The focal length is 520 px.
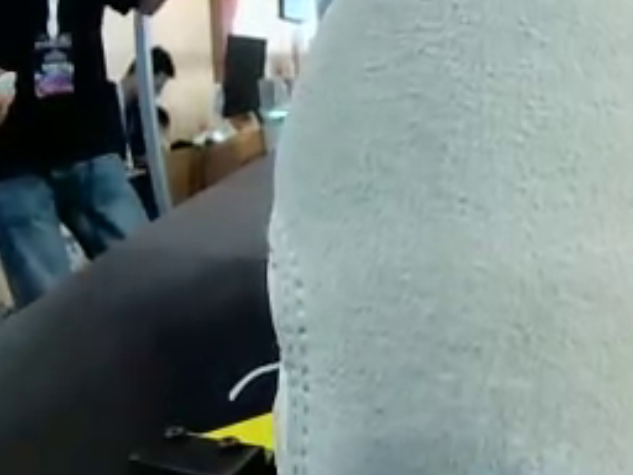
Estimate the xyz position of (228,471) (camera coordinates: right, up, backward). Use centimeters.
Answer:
(-1.8, -3.9, -8.3)

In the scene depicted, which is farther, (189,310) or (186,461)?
(189,310)

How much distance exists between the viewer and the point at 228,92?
193.6 cm

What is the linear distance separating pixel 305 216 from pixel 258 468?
0.168 ft

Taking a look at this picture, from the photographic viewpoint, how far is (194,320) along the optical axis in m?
0.281

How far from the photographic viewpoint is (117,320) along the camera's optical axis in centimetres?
29.5

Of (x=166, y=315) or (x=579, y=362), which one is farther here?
(x=166, y=315)

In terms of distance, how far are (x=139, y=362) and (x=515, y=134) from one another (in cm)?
23.1

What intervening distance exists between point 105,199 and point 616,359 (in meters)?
1.171

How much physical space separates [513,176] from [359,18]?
1.10 inches

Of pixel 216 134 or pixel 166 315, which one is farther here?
pixel 216 134

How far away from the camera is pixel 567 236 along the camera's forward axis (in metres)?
0.052

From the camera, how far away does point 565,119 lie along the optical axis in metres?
0.052

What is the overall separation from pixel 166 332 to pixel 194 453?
0.622ft

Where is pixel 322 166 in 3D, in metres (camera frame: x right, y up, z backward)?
(0.001, 0.009, -0.065)

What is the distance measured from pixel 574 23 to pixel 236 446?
0.296 feet

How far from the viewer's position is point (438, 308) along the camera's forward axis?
0.056m

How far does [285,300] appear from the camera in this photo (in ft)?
0.225

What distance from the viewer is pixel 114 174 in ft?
3.658

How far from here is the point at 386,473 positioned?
0.058 m

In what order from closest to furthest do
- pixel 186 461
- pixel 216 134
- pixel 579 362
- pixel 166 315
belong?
pixel 579 362 < pixel 186 461 < pixel 166 315 < pixel 216 134

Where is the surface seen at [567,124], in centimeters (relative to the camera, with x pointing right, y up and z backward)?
(2.7, 1.3, -5.2)

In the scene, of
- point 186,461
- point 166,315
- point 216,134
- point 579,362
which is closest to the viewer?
point 579,362
